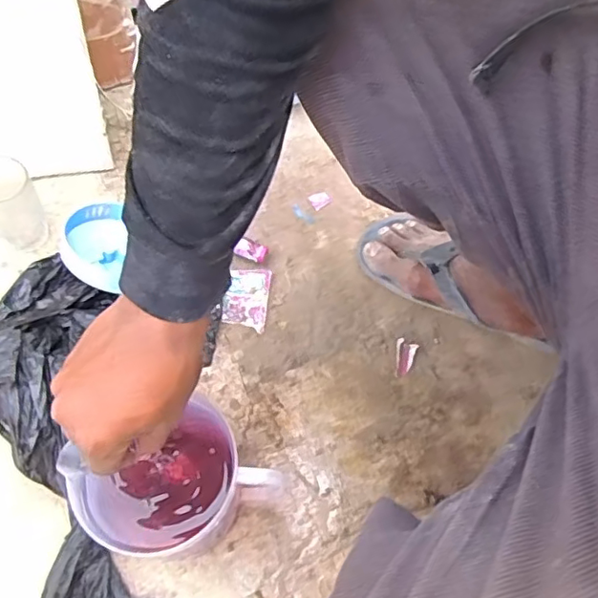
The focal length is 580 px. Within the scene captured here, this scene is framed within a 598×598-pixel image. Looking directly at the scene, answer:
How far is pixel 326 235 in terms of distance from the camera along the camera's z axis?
693 mm

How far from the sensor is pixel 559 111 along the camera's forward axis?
326 mm

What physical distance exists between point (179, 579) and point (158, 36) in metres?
0.44

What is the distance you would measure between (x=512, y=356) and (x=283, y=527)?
302mm

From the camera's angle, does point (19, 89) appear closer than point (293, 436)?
No

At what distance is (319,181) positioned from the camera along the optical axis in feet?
2.39

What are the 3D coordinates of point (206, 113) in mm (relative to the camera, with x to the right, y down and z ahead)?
(-46, -93, 289)

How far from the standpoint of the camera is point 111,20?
0.73 metres

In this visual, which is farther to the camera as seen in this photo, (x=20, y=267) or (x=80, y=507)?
(x=20, y=267)

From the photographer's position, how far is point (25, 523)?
0.52 metres

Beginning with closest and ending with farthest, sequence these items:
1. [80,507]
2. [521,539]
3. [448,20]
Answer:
[521,539] → [448,20] → [80,507]

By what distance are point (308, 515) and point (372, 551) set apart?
267 millimetres

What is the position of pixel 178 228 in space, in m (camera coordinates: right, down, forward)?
(-0.066, -0.038, 0.316)

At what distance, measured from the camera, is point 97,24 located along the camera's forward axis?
730 millimetres

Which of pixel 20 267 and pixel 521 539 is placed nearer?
pixel 521 539

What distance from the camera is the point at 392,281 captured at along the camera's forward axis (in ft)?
2.11

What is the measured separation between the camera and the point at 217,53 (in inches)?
10.62

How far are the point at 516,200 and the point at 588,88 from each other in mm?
70

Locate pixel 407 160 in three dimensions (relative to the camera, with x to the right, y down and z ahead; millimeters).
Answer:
(66, -85, 354)

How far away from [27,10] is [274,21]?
494 mm

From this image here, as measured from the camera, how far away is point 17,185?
58.5 centimetres

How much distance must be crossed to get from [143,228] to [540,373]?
473 millimetres

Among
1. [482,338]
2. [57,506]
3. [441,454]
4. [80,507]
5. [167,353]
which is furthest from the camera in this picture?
[482,338]
